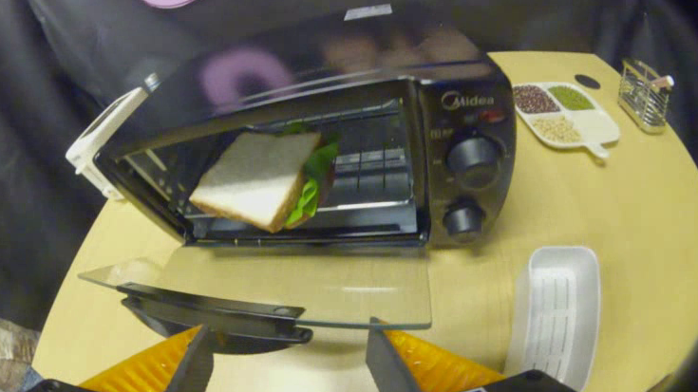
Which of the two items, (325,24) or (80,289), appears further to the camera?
(80,289)

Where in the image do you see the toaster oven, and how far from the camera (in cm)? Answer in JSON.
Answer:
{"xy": [331, 158], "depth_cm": 27.9}

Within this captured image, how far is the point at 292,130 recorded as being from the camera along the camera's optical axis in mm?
297

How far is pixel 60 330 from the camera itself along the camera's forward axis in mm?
316

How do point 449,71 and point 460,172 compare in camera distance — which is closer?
point 449,71

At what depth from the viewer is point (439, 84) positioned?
147 mm

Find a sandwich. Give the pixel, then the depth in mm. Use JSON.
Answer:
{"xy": [265, 178], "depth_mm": 254}

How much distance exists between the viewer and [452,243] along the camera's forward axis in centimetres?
26.7

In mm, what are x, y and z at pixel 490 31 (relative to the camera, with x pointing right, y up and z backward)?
(299, 368, -488)

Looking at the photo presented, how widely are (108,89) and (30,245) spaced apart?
53.7 cm

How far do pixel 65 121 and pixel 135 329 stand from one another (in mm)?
672

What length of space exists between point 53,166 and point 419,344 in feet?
2.867

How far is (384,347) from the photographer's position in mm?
118

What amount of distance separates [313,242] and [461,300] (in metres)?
0.154

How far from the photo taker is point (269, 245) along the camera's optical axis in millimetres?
310

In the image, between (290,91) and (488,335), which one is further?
(488,335)

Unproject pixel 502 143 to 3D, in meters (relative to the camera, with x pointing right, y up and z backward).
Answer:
(0.093, 0.036, -0.168)

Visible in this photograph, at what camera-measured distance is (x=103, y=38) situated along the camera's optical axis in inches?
19.58

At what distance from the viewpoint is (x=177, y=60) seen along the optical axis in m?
0.602
